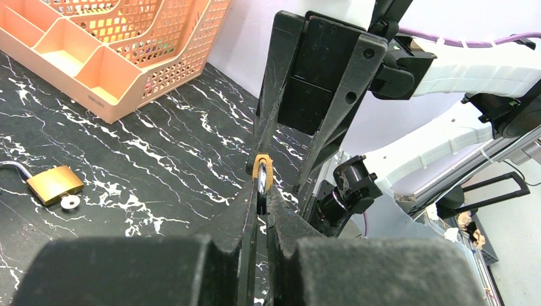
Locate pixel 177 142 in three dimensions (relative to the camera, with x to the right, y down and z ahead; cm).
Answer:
(-16.8, -2.5, 52.4)

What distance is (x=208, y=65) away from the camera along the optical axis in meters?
0.783

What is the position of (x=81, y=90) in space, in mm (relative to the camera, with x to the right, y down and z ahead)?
(-303, -108, 450)

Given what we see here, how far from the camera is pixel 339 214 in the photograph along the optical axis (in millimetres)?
553

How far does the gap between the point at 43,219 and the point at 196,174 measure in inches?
8.84

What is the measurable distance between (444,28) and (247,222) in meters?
0.711

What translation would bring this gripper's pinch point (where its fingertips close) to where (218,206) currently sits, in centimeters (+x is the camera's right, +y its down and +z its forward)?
(-7.8, 6.9, 32.3)

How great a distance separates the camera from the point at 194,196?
0.462 m

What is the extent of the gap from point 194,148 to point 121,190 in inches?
6.49

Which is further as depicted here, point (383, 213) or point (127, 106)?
point (383, 213)

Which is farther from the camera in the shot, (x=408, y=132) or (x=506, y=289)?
(x=506, y=289)

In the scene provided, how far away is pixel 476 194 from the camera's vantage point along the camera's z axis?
1682 mm

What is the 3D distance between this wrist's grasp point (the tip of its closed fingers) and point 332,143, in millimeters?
110

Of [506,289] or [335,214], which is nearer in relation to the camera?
[335,214]

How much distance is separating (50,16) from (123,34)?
0.164 metres

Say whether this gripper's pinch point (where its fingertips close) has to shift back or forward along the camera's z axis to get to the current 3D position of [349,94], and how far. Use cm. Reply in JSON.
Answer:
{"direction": "forward", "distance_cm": 5.7}

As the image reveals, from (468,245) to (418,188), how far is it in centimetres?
27.6

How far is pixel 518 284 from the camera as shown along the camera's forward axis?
2150 millimetres

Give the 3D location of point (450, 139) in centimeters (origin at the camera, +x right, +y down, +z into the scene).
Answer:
(30.1, -2.6, 44.6)

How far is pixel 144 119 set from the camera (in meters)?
0.521

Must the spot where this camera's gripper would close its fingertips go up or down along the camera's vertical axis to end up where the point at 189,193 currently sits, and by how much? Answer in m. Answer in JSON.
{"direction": "down", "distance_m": 0.045}

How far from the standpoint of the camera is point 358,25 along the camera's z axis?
204mm

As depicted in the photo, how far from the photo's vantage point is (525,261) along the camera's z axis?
7.266 feet

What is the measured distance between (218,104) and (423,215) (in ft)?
2.191

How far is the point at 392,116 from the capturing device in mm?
727

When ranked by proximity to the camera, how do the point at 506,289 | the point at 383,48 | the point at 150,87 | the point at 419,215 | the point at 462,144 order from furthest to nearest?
the point at 506,289
the point at 419,215
the point at 150,87
the point at 462,144
the point at 383,48

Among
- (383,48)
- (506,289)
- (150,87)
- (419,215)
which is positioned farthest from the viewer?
(506,289)
